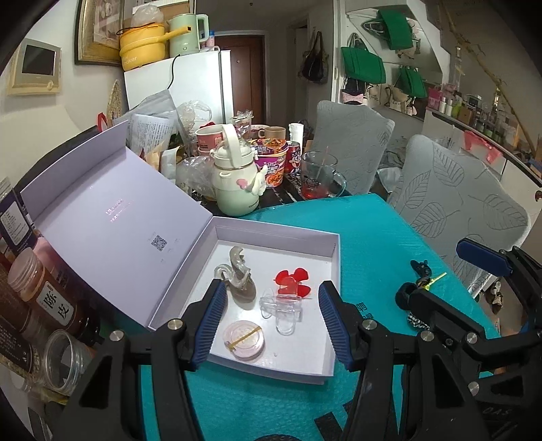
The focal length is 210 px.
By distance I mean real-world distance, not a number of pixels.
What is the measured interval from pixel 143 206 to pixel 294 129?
542 millimetres

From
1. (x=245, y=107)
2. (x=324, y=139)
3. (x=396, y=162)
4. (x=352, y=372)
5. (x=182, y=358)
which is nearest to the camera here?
(x=182, y=358)

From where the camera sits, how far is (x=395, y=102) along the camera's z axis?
1.708 metres

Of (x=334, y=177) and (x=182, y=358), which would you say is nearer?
(x=182, y=358)

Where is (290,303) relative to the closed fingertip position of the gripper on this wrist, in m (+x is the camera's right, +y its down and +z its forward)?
(0.030, 0.072, 0.159)

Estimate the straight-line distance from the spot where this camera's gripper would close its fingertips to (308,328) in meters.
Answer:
0.175

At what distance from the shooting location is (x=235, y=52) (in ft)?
8.634

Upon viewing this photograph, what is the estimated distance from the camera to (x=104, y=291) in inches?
7.26

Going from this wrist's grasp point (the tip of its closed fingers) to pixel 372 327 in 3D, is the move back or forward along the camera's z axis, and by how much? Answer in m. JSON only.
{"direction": "back", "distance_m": 0.060}

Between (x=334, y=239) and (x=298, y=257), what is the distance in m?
0.071

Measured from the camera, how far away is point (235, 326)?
0.253 metres

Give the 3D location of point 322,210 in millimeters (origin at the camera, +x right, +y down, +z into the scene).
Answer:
(116, -42, 448)

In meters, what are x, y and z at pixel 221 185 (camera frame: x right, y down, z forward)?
(-0.097, -0.089, 0.401)

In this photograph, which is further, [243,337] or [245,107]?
[245,107]

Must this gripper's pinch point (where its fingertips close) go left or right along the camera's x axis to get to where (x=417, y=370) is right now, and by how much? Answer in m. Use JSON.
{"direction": "right", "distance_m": 0.052}

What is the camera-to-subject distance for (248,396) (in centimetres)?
19.2

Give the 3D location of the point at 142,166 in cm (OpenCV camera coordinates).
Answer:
(-22.3, -11.1, 30.3)

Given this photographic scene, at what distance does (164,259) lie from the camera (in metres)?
0.261

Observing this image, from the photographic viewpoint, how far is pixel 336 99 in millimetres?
1597

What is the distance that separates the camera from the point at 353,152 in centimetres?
75.4

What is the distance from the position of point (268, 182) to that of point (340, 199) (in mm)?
193

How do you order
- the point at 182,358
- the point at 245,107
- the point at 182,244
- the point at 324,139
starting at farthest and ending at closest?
the point at 245,107, the point at 324,139, the point at 182,244, the point at 182,358

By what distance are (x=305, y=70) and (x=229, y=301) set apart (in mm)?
2336

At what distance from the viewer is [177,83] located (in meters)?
0.692

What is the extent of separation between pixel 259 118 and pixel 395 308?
406.6 centimetres

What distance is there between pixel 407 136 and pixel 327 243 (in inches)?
80.75

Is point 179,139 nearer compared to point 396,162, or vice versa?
point 179,139
